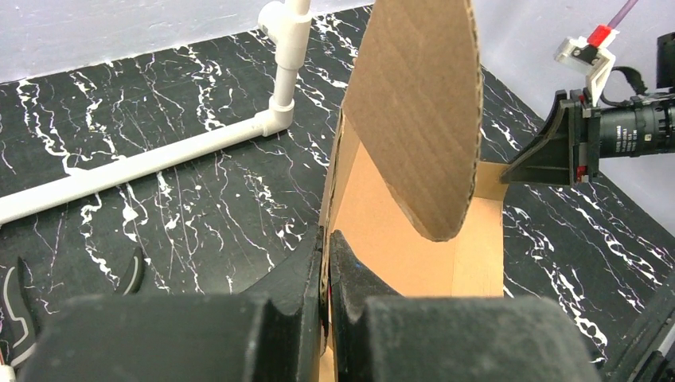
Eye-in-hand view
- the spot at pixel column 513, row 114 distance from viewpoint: 62.9 cm
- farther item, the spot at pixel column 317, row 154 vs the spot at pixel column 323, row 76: the spot at pixel column 323, row 76
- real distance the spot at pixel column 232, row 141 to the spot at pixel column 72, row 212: 19.5 cm
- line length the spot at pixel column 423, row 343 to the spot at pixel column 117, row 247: 41.4 cm
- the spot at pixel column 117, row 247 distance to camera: 36.6 cm
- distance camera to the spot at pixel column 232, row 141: 45.0 cm
